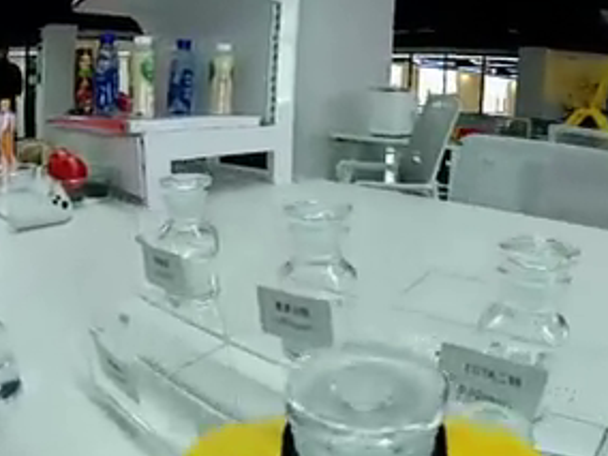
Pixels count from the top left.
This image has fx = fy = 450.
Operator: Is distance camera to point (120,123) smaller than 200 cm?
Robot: Yes.
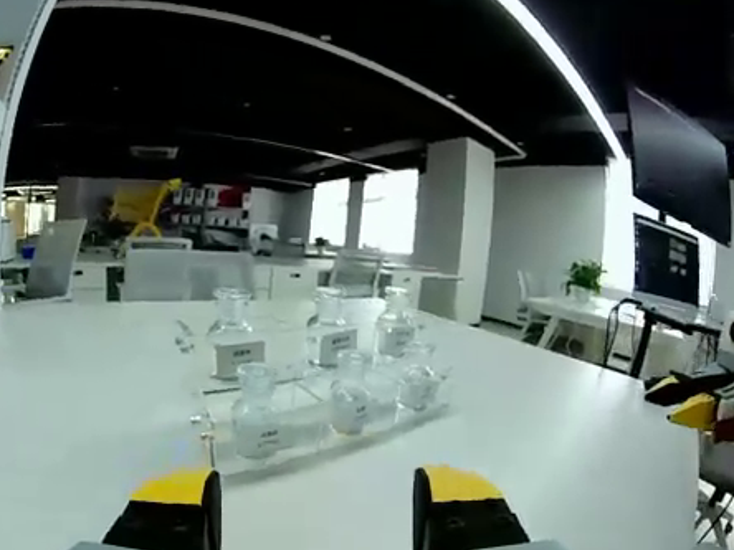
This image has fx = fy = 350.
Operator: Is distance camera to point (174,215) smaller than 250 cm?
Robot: No.
